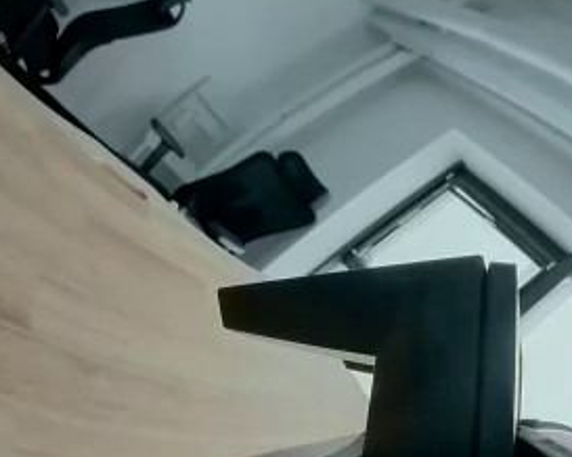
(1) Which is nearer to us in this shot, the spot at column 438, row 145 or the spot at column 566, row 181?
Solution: The spot at column 566, row 181.
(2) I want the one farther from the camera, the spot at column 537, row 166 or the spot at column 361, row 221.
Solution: The spot at column 361, row 221.
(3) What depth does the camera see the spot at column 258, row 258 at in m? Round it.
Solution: 1.8 m.
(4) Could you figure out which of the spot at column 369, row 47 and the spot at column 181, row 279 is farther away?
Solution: The spot at column 369, row 47.
